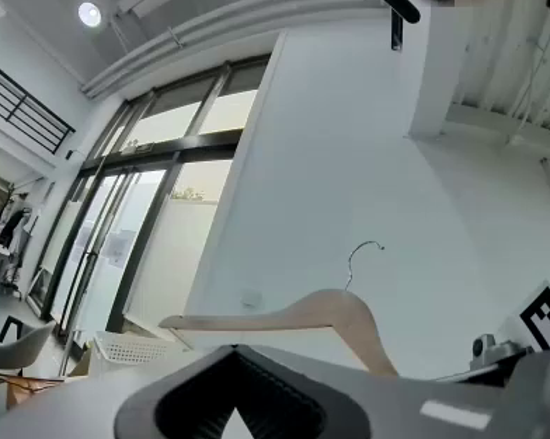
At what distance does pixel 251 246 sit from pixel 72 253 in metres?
2.960

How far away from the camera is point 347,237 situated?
107.8cm

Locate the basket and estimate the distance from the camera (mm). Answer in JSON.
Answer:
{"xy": [129, 349], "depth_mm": 579}

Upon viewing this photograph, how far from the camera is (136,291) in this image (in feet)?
5.487

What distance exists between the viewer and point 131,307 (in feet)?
5.268

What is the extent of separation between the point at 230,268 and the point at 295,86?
1.666 m

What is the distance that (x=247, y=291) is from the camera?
3.517ft

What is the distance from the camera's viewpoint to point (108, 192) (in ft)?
7.960

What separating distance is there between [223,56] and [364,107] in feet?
9.683

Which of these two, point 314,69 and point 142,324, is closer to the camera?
point 142,324

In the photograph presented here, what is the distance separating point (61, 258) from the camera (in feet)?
7.035

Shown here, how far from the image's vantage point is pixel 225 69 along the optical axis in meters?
3.054

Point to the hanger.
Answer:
(331, 310)

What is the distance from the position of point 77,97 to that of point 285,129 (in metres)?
5.302

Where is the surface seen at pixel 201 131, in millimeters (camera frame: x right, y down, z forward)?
(-894, -1139, 2492)

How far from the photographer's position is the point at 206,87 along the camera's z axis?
10.022 feet

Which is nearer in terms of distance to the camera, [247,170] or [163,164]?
[247,170]

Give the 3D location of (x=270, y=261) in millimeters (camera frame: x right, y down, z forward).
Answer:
(-23, 225, 1119)

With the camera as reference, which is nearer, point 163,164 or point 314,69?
point 314,69
